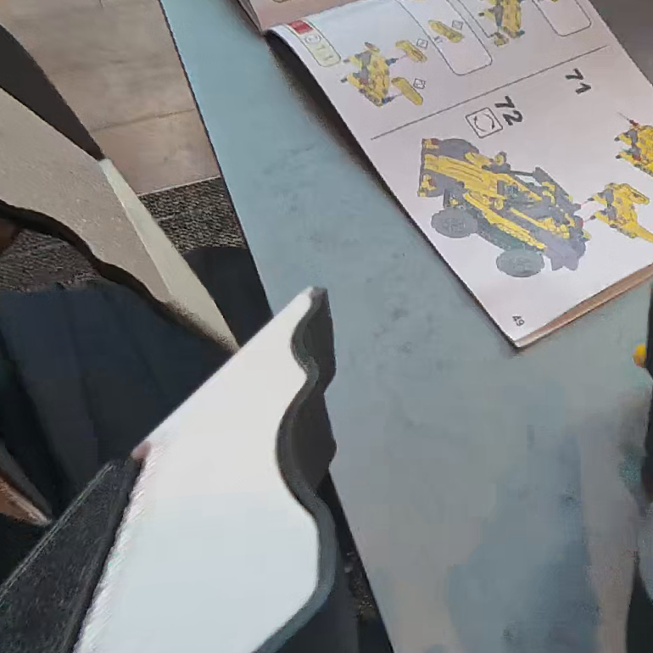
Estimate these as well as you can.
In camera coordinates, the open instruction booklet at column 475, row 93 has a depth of 0.27 meters.
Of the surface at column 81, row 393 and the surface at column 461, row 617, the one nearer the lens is the surface at column 461, row 617.
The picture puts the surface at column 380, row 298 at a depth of 0.23 meters.
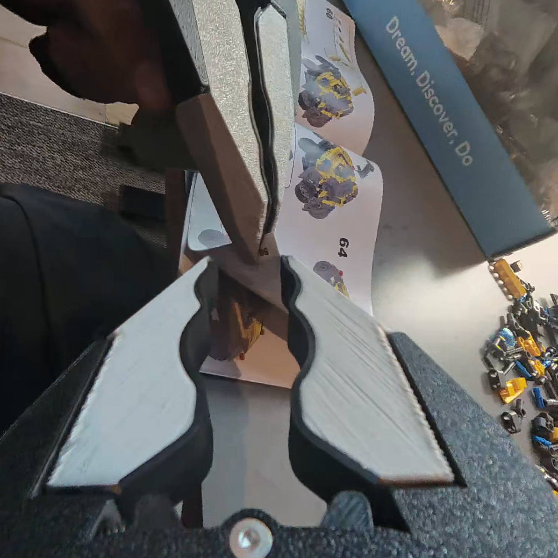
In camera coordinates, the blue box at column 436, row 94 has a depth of 0.35 meters.
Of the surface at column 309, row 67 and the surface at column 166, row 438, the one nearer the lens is the surface at column 166, row 438.
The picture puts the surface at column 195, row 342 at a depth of 0.10 meters.
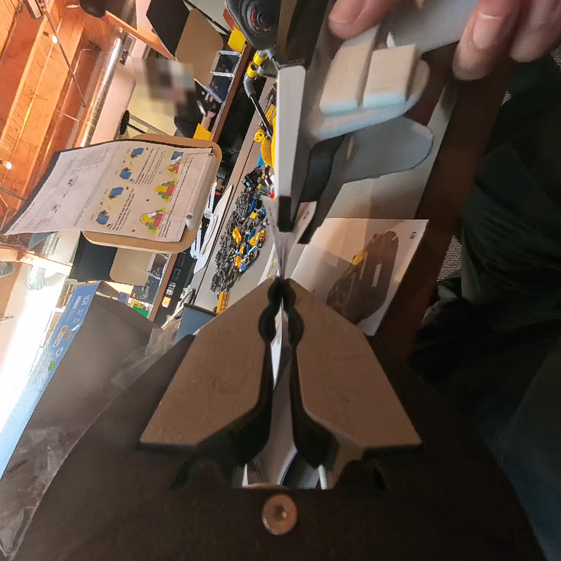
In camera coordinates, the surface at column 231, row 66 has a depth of 2.14 meters.
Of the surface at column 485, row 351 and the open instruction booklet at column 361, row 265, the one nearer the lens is the open instruction booklet at column 361, row 265.
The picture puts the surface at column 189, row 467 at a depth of 0.06 meters.
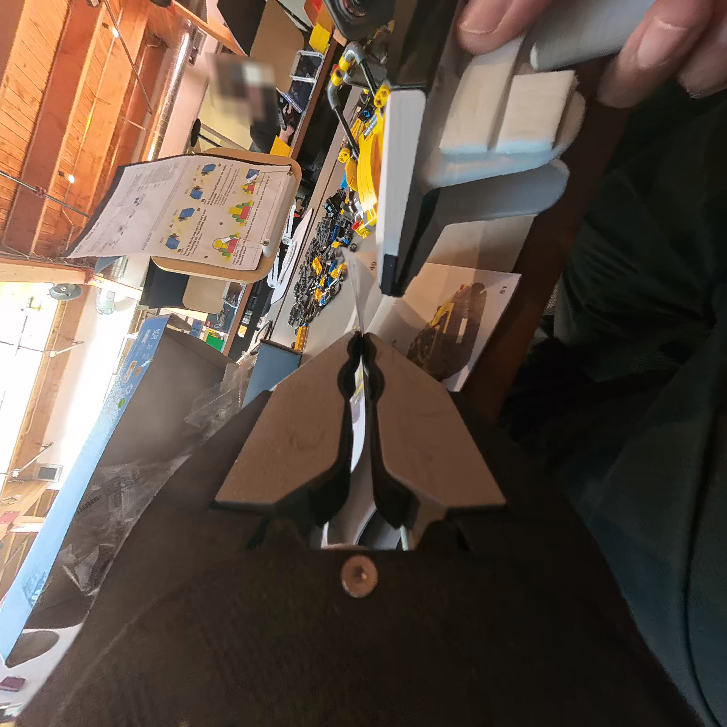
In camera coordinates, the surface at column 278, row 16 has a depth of 1.60 meters.
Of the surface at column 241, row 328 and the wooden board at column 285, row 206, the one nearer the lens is the wooden board at column 285, row 206.
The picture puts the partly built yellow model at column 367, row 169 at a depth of 0.24 meters.
